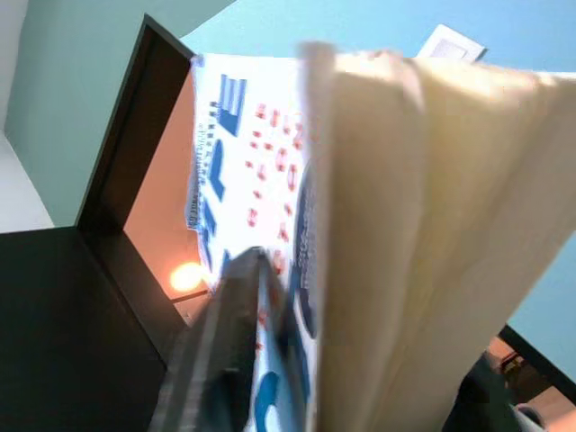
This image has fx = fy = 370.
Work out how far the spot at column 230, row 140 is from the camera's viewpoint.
It's 14.0 centimeters away.
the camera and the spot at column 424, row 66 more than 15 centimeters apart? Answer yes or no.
no
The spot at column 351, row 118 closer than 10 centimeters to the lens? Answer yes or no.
yes
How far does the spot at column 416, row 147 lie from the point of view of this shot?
Roughly 6.8 centimeters from the viewpoint.
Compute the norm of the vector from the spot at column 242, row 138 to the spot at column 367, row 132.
Looks like 7.0 centimeters.
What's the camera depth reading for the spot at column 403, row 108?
The camera is 6.6 centimeters from the spot at column 403, row 108.
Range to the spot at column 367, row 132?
Close to 6.9 centimeters.
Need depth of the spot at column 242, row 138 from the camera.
About 13.0 centimeters.
